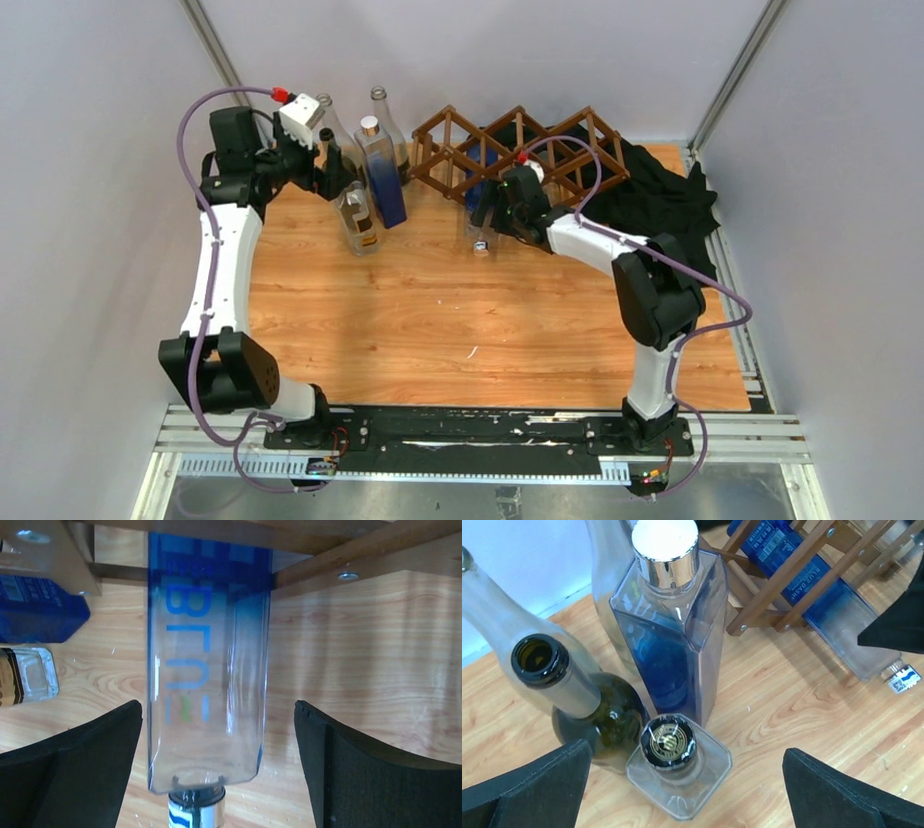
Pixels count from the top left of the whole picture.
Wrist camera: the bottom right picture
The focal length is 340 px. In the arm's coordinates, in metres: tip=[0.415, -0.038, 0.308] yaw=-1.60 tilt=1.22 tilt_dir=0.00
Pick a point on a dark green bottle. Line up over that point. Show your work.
Dark green bottle: pixel (585, 698)
Where the gripper would land: (688, 757)
Error right in the picture ≈ -0.068 m
Error up in the picture ≈ 0.045 m
Picture right, in the arm's axes = (cos(yaw), sin(yaw)) = (cos(-1.60), sin(-1.60)) = (-0.029, -1.000)
Picture up, in the arm's axes = (-sin(yaw), cos(yaw)) = (1.000, -0.029)
Move = error right × picture right + error up × picture up = -0.068 × (-0.029, -1.000) + 0.045 × (1.000, -0.029) = (0.047, 0.067) m
New position = tip + move = (0.415, -0.038) + (0.047, 0.067) = (0.462, 0.029) m
Distance to move = √(0.047² + 0.067²) = 0.082 m
Lined up before the move (within 0.02 m)? 0.082 ≥ 0.02, so no
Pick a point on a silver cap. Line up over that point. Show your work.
Silver cap: pixel (669, 558)
Where the gripper would land: (688, 757)
Error right in the picture ≈ -0.008 m
Error up in the picture ≈ 0.090 m
Picture right, in the arm's axes = (cos(yaw), sin(yaw)) = (cos(-1.60), sin(-1.60)) = (-0.029, -1.000)
Picture up, in the arm's axes = (-sin(yaw), cos(yaw)) = (1.000, -0.029)
Move = error right × picture right + error up × picture up = -0.008 × (-0.029, -1.000) + 0.090 × (1.000, -0.029) = (0.090, 0.005) m
New position = tip + move = (0.415, -0.038) + (0.090, 0.005) = (0.505, -0.033) m
Distance to move = √(0.090² + 0.005²) = 0.090 m
Lined up before the move (within 0.02 m)? 0.090 ≥ 0.02, so no
